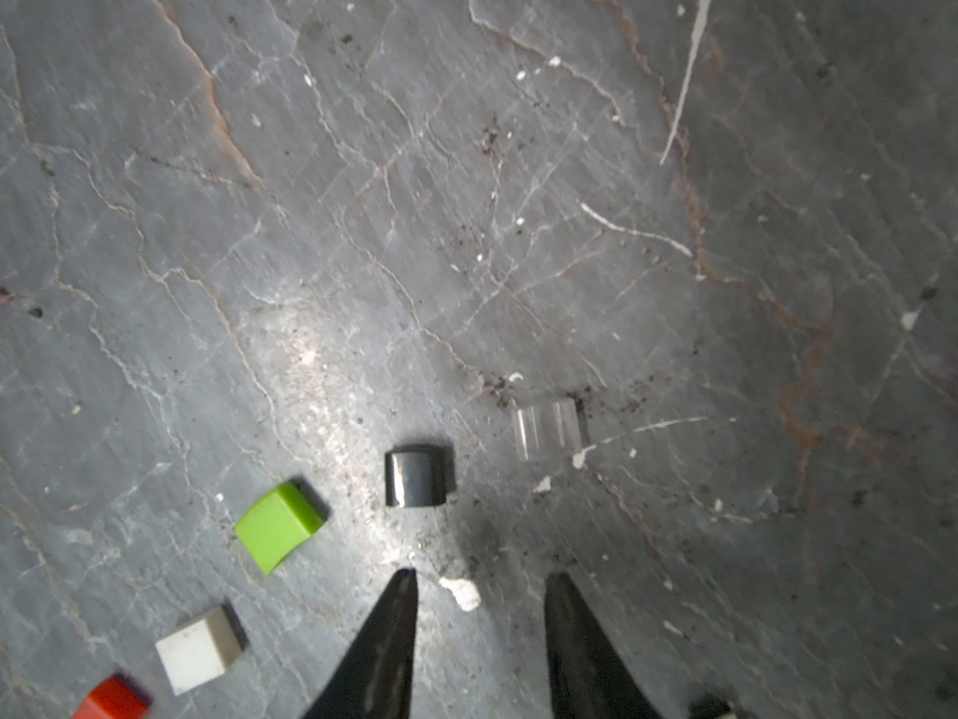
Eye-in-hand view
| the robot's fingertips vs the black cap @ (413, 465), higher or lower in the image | lower |
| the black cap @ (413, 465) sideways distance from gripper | 0.8in left |
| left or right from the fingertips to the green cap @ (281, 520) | left |
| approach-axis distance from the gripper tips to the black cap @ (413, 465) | 1.0in |
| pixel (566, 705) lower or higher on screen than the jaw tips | lower |
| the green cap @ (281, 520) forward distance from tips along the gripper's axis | 0.8in |
